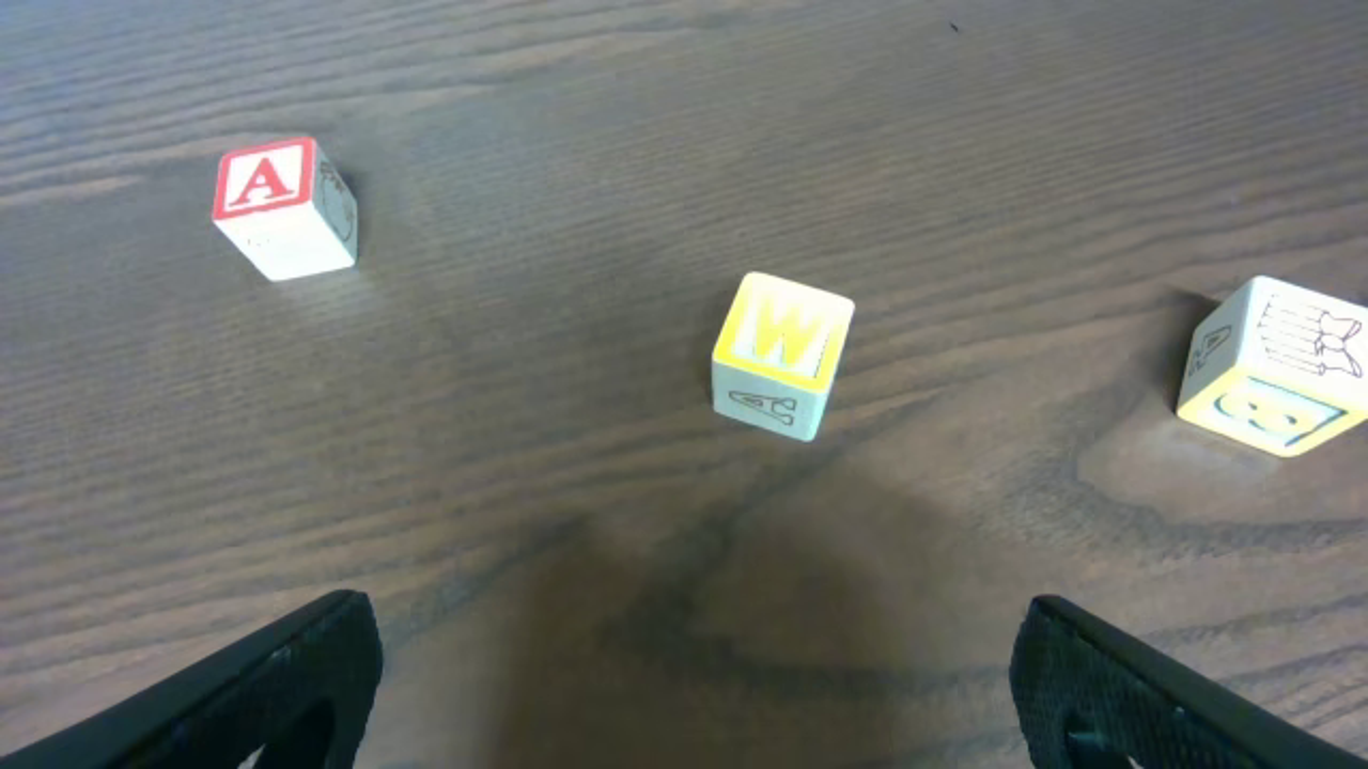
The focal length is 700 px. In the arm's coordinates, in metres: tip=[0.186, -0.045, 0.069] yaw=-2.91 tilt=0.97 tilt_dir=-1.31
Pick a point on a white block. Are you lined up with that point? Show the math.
White block: pixel (283, 199)
Spot straight below the gripper: (701, 691)
Error right in the image ≈ -0.124 m
Error up in the image ≈ 0.132 m
Image right, in the arm's axes = (cos(yaw), sin(yaw)) = (cos(-2.91), sin(-2.91)) = (-0.973, -0.230)
Image up, in the arm's axes = (-sin(yaw), cos(yaw)) = (0.230, -0.973)
Move = error right × image right + error up × image up = -0.124 × (-0.973, -0.230) + 0.132 × (0.230, -0.973) = (0.151, -0.100) m
New position = tip + move = (0.186, -0.045) + (0.151, -0.100) = (0.337, -0.145) m
Distance to move = √(0.151² + (-0.100)²) = 0.181 m
Lined up (within 0.02 m)? 0.181 ≥ 0.02, so no
